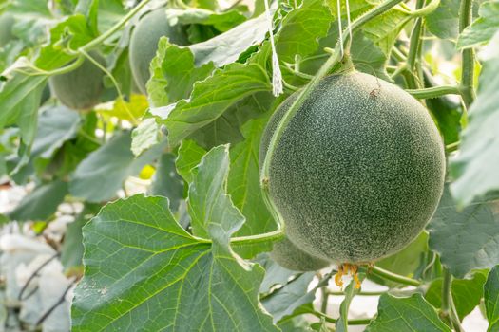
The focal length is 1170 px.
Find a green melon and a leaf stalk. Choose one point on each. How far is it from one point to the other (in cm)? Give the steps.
Green melon: pixel (355, 169), depth ≈ 80.7 cm
Leaf stalk: pixel (393, 277), depth ≈ 109.3 cm
Offset across the image ≈ 11.9 cm
Depth offset = 109.3 - 80.7 = 28.6 cm
Straight-line distance = √(offset across the image² + depth offset²) = √(11.9² + 28.6²) = 31.0 cm
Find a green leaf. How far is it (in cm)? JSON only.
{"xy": [249, 181], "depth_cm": 100.4}
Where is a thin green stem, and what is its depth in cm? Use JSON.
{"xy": [326, 317], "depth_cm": 110.5}
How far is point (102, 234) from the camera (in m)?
0.855
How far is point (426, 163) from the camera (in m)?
0.823
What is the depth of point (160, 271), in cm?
85.0
